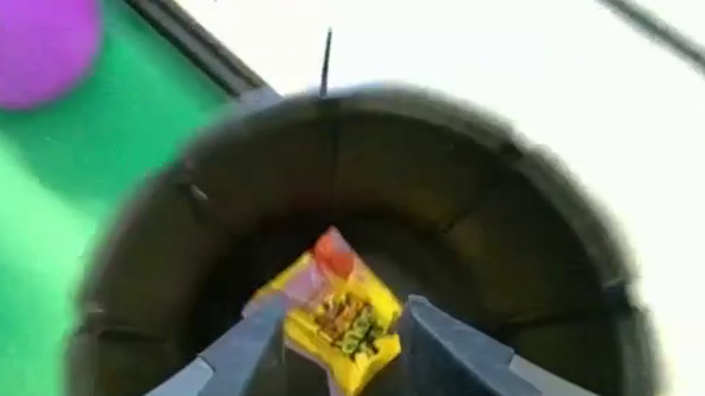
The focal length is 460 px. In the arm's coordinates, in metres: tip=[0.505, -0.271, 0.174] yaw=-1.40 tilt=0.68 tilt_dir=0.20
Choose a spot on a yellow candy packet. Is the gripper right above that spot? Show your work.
Yellow candy packet: pixel (337, 330)
Where the gripper would land: (329, 357)
Error right in the image ≈ 0.005 m
Error up in the image ≈ 0.014 m
Image right, in the arm's axes = (cos(yaw), sin(yaw)) = (cos(-1.40), sin(-1.40)) = (0.170, -0.985)
Image up, in the arm's axes = (-sin(yaw), cos(yaw)) = (0.985, 0.170)
Move = error right * image right + error up * image up = 0.005 * (0.170, -0.985) + 0.014 * (0.985, 0.170) = (0.015, -0.003) m
Goal = tip + move = (0.505, -0.271) + (0.015, -0.003) = (0.520, -0.274) m
Distance to move = sqrt(0.015^2 + (-0.003)^2) = 0.015 m
Lined up (within 0.02 m)? 0.015 < 0.02, so yes
